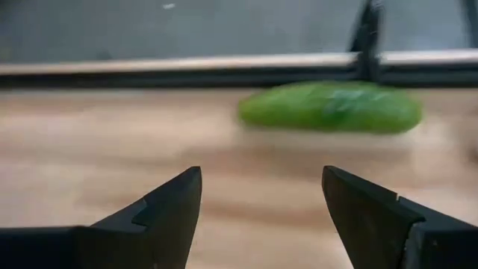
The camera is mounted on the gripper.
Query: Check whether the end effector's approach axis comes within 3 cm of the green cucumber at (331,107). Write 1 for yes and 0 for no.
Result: 0
